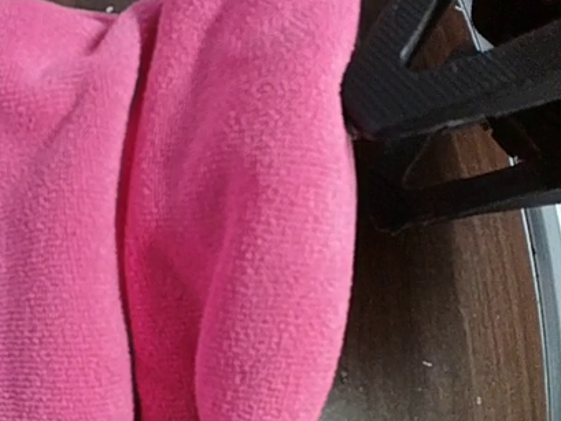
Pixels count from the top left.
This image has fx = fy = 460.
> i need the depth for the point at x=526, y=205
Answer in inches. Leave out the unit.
5.1
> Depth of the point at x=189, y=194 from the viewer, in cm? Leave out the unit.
8.8
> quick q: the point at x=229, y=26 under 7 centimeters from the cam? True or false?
false
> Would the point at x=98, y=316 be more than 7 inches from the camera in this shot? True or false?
false
